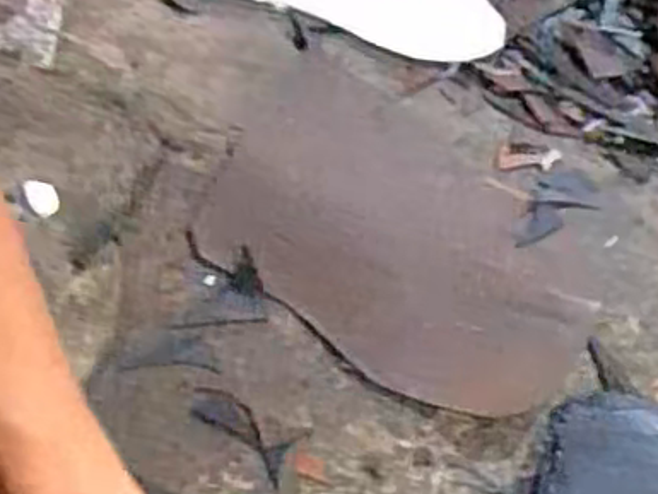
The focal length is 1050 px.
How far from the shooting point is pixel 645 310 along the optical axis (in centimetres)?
64.6

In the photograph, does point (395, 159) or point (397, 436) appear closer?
point (397, 436)

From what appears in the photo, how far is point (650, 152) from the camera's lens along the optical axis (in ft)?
2.358

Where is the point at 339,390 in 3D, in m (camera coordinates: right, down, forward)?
(0.007, 0.087, 0.628)

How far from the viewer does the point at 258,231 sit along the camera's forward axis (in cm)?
65.8

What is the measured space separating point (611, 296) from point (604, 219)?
5.9cm

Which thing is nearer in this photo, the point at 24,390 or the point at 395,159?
the point at 24,390

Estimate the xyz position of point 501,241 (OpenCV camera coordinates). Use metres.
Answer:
(0.111, -0.003, 0.664)

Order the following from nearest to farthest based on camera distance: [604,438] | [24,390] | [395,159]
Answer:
[24,390] → [604,438] → [395,159]

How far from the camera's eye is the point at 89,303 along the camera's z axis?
2.106 feet

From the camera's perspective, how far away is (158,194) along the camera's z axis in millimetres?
663

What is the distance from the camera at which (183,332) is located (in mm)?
637

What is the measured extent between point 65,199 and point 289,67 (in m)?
0.170

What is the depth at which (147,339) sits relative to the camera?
0.635m

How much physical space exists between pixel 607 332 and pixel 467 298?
9.1 centimetres

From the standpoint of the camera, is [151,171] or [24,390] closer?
[24,390]

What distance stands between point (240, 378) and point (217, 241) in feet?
0.283

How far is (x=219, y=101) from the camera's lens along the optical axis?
0.693m

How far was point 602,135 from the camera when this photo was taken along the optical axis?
72.6 centimetres

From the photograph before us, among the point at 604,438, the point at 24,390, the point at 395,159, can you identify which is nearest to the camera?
the point at 24,390

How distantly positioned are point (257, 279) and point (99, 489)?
9.20 inches

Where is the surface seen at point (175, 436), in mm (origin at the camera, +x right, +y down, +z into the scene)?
(-88, 111, 617)

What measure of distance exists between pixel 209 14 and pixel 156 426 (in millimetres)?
286
